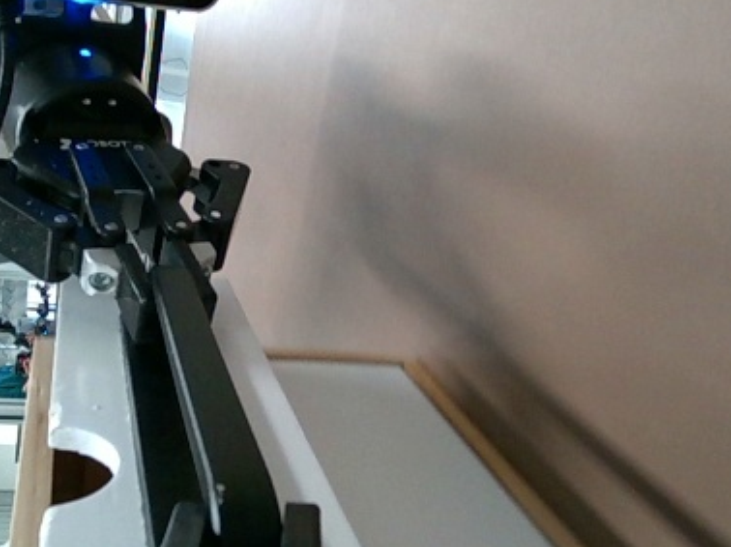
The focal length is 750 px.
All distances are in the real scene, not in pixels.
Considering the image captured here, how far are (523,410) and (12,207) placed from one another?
0.735 ft

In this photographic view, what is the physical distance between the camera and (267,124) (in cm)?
75.0

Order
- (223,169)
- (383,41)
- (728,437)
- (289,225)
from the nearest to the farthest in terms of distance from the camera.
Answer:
(728,437) → (223,169) → (383,41) → (289,225)

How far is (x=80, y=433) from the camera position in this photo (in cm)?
20.2

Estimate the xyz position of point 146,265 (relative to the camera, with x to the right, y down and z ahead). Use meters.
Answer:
(-0.077, -0.003, 0.258)

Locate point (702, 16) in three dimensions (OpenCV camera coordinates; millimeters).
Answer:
(110, -84, 253)

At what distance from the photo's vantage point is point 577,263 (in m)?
0.300

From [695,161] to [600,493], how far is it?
0.121m

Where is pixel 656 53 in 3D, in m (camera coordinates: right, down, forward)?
(0.101, -0.077, 0.270)

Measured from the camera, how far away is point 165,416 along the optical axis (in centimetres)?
20.3

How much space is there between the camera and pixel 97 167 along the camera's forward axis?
28.5cm

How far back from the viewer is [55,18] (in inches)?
12.45

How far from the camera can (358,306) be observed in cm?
50.4

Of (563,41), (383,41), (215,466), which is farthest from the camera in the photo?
(383,41)

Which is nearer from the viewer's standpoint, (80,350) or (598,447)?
(80,350)

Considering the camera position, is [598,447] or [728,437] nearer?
[728,437]

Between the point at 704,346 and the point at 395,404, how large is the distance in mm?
148

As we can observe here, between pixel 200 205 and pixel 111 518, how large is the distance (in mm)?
183

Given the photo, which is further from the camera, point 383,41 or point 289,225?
point 289,225

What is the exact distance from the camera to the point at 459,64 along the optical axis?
1.317 feet

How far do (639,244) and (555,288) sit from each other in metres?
0.048

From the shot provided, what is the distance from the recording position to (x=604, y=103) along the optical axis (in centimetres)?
29.4

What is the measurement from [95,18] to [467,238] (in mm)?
204
